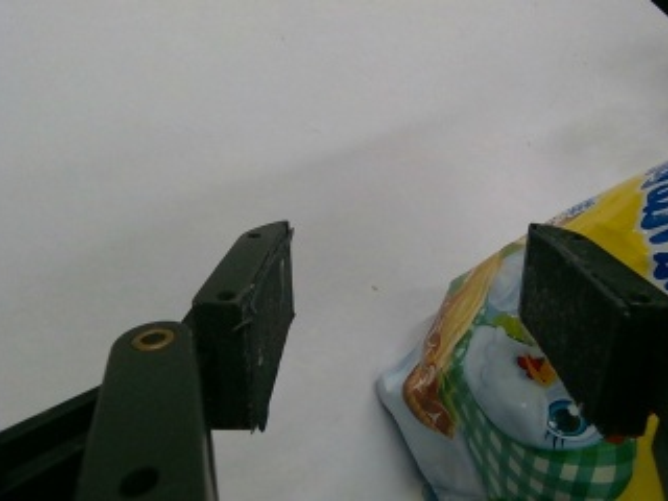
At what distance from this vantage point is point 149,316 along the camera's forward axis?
178mm

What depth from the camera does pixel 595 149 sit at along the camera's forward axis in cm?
32.5

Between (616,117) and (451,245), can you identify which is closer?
(451,245)

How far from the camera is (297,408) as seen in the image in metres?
0.176

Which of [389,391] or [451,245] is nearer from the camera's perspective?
[389,391]

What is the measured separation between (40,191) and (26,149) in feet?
0.073

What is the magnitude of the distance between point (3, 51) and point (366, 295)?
20.4 cm

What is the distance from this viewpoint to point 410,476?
0.572 feet

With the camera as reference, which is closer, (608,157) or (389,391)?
(389,391)

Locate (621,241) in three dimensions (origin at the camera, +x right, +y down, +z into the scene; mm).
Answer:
(76, -2, 115)

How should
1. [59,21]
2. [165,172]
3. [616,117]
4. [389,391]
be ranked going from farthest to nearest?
[616,117] → [59,21] → [165,172] → [389,391]

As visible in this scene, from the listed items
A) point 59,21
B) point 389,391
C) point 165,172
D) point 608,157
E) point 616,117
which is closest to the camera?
point 389,391

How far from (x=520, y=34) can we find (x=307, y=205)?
28.1 cm

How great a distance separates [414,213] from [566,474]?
15.6 cm

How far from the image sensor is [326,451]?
0.561 ft

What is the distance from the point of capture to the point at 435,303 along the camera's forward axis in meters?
0.218

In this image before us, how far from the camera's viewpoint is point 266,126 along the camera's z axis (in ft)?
0.798

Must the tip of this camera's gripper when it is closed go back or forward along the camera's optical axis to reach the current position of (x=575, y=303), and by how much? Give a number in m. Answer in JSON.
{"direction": "back", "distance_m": 0.032}

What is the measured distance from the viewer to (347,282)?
210mm

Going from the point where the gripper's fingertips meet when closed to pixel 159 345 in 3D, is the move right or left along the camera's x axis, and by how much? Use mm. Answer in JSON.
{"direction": "left", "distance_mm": 44}

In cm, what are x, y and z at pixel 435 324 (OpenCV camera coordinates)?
(3.9, 2.9, 17.3)

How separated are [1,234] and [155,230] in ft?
0.176

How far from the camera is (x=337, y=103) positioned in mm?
268

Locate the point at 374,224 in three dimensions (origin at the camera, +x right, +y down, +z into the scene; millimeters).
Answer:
(21, -13, 232)

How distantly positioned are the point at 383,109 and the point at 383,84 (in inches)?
0.90

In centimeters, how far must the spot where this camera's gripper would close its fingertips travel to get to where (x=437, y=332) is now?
6.1

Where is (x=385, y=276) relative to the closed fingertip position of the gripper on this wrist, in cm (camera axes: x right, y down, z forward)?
(0.8, 0.5, 10.5)
